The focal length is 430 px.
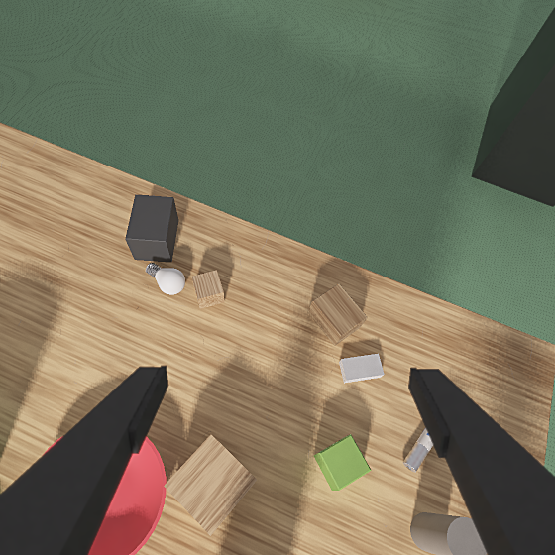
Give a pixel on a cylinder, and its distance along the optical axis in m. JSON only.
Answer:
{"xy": [446, 534], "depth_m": 0.333}

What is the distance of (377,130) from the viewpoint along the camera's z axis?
1.602 meters

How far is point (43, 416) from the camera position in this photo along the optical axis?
0.419m

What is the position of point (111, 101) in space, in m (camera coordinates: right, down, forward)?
(-0.598, -0.633, 1.558)

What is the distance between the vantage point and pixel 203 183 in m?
1.431

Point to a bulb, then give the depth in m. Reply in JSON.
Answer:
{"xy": [166, 278], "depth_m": 0.462}

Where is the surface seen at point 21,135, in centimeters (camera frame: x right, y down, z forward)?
(-33.5, -18.6, 56.6)

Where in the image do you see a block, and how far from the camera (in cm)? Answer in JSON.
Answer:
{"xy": [210, 484], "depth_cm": 35.7}

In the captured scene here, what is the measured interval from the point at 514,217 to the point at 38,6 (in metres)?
2.008

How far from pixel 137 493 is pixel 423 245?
120.5 cm

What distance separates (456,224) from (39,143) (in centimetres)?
126.2

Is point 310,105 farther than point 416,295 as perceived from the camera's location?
Yes

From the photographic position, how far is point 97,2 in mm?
1792

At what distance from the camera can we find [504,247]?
1.417m

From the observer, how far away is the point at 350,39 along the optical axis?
1.820m

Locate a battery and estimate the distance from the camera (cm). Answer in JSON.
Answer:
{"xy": [418, 452], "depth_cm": 41.9}

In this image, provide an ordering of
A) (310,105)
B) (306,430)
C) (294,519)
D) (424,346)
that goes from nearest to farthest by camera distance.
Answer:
(294,519) → (306,430) → (424,346) → (310,105)

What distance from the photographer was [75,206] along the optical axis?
52.6 cm

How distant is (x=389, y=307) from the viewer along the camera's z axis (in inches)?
19.69

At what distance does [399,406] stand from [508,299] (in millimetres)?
1060

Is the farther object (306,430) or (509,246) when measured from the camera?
(509,246)
